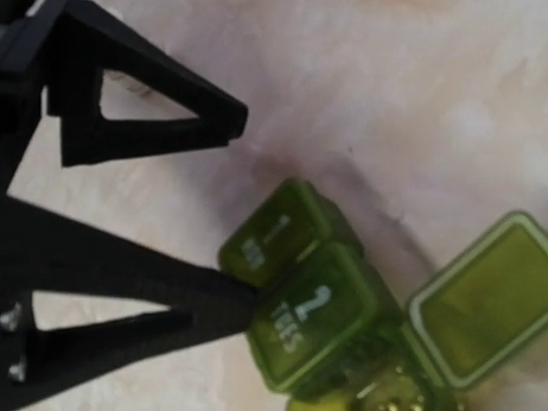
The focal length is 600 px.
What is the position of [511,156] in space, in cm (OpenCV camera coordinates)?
(6.9, -1.4, 16.8)

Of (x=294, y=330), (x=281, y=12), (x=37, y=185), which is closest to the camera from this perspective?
(x=294, y=330)

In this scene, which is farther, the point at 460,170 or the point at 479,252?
the point at 460,170

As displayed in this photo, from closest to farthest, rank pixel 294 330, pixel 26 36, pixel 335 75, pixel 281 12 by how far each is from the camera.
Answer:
pixel 294 330 < pixel 26 36 < pixel 335 75 < pixel 281 12

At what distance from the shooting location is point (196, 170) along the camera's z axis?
0.888ft

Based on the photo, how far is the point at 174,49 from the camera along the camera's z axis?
0.33 metres

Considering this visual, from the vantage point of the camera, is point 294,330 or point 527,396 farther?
point 294,330

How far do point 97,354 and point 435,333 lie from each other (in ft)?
0.29

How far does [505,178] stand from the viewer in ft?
0.55

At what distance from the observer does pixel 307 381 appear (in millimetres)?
159

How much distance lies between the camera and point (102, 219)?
0.31 meters

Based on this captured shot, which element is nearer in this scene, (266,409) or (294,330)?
(294,330)

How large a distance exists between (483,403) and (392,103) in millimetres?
107

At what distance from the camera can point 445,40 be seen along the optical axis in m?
0.20

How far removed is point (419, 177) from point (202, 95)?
8.9 centimetres

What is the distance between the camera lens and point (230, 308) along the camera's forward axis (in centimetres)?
15.8

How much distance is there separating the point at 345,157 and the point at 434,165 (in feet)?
0.12

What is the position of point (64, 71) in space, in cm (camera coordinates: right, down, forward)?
(-7.8, -4.9, 21.7)

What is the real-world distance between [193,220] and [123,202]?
62 mm

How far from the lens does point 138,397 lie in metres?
0.24

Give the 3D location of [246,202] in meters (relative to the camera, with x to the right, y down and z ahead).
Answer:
(-0.011, -0.001, 0.239)

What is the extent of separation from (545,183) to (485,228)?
0.069 feet

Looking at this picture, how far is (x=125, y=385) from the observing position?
0.25 meters
